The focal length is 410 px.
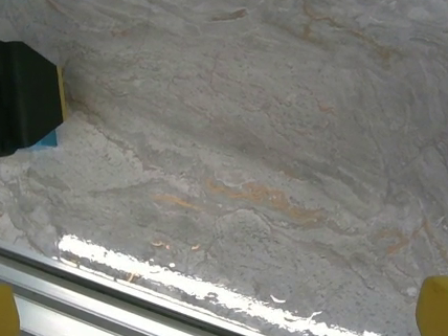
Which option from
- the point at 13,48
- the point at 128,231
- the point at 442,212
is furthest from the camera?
the point at 128,231

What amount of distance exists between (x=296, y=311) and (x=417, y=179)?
0.358 feet

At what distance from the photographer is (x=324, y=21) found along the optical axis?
0.854ft

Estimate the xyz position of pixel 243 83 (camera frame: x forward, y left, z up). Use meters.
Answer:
(0.269, -0.013, 0.056)

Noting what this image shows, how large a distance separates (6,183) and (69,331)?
0.384ft

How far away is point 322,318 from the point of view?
257mm

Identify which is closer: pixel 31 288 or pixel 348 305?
pixel 348 305

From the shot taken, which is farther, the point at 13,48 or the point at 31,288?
the point at 31,288

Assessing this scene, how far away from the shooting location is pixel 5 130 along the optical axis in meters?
0.216

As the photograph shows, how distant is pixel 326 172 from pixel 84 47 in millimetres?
192

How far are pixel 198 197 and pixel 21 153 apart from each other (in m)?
0.140

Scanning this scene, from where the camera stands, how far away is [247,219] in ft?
0.875

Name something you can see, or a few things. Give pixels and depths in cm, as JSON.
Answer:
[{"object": "aluminium rail", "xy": [139, 334], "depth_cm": 28.1}]

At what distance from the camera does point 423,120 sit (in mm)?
248

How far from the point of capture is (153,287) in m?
0.278

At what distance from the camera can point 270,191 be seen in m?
0.264

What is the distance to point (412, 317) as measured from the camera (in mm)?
247

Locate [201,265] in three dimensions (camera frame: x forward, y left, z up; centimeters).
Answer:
(27.2, 1.5, -6.4)
